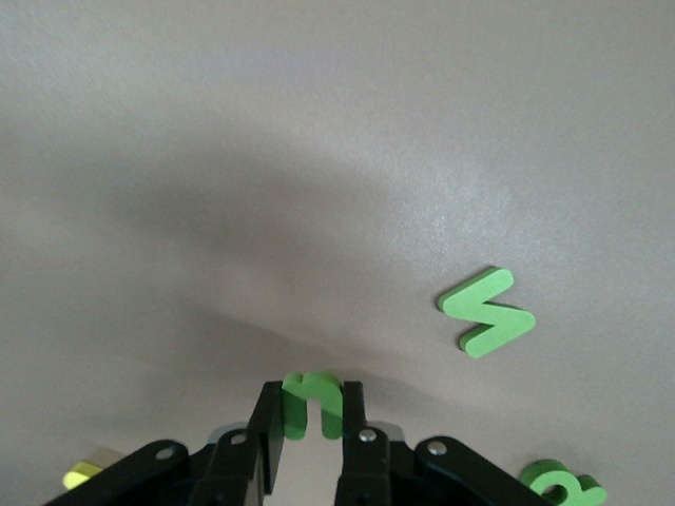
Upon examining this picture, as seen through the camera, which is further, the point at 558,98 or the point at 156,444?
the point at 558,98

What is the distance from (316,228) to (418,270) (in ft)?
0.151

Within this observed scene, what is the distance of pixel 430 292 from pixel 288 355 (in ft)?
0.219

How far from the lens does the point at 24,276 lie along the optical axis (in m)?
0.172

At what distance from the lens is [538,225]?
0.170 meters

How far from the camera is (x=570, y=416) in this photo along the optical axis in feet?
0.593

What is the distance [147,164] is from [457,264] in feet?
0.442

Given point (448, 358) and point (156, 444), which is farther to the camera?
point (448, 358)

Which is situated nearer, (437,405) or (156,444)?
(156,444)

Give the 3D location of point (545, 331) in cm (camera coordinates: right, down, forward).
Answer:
(8.9, 3.3, 17.6)

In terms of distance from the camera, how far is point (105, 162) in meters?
0.166

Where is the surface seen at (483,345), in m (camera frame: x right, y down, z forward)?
(0.060, 0.038, 0.170)

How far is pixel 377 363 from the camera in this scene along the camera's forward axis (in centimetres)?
17.7

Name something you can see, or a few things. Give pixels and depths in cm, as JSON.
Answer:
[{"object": "green zigzag letter", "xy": [486, 312], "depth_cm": 16.8}]

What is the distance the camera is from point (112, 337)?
17.5 cm

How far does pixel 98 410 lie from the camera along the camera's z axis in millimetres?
179

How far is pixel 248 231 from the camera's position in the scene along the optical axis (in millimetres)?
170

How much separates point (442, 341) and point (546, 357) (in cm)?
4.7
